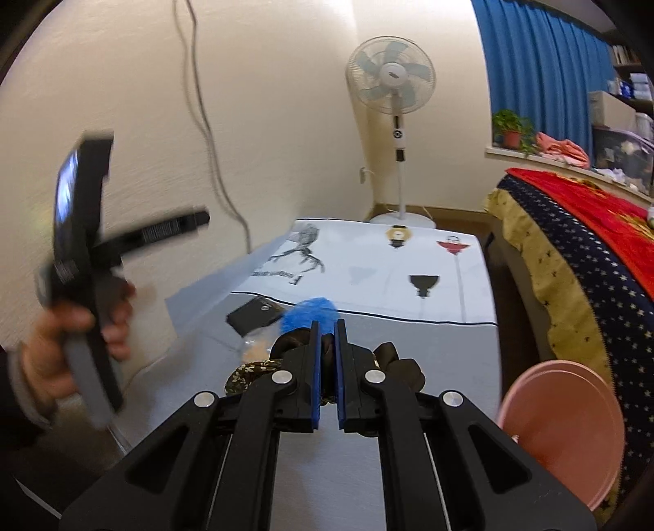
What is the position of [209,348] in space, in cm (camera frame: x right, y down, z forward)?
(-18.1, 12.3, 34.2)

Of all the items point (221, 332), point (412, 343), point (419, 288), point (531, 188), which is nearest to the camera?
point (412, 343)

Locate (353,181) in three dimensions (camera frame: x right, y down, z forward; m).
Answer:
(0.134, -0.430, 1.198)

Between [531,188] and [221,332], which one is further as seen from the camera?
[531,188]

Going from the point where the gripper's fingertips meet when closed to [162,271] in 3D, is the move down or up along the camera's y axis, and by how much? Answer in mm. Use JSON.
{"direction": "up", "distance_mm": 32}

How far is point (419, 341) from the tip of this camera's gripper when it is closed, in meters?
0.23

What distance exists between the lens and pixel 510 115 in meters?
1.14

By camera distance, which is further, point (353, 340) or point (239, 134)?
point (239, 134)

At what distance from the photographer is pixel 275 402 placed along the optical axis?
65 millimetres

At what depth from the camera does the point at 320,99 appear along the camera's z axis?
0.76 meters

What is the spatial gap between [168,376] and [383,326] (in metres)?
0.33

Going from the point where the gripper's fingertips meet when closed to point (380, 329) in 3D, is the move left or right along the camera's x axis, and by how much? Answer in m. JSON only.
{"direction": "right", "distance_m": 0.076}

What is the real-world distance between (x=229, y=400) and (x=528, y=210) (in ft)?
2.86

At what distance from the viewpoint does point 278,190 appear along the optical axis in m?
0.61

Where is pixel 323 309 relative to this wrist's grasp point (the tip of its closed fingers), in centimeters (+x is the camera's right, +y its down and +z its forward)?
(-0.6, 2.7, 26.0)

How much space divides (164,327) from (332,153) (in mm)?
850

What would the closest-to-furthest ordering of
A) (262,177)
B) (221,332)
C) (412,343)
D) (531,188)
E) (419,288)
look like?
(412,343)
(221,332)
(419,288)
(262,177)
(531,188)

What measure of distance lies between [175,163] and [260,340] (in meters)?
0.31

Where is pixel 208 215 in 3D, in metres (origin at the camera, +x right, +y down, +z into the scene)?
(-0.114, -0.051, 0.219)

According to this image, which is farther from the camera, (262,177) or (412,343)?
(262,177)

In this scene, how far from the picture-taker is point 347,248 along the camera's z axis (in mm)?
570

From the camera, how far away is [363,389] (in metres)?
0.07

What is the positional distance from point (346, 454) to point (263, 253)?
1.520ft

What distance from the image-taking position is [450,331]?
0.32 meters

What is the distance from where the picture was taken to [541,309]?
0.46 m

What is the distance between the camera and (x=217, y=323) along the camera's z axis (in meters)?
0.39

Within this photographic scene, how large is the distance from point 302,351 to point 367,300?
0.33m
